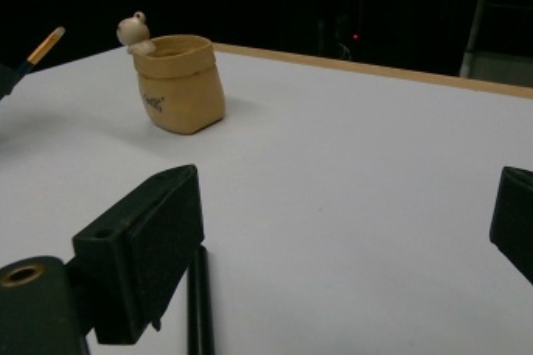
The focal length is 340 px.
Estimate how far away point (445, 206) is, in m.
0.231
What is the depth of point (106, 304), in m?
0.062
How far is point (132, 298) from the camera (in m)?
0.064
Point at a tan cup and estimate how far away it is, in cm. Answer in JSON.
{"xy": [181, 87], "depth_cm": 30.5}
